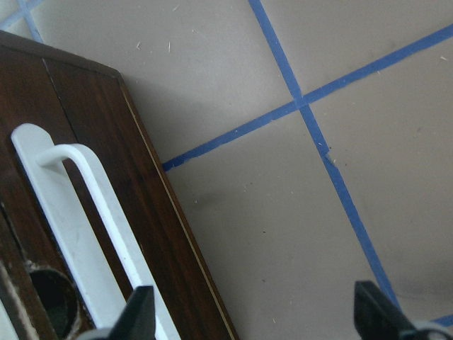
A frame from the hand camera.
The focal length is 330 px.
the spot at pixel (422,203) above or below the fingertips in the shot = above
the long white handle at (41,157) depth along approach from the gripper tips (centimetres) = 4.4
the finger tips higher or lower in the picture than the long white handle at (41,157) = lower
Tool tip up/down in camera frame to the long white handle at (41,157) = up
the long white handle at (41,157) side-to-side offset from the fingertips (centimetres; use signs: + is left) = 12.5
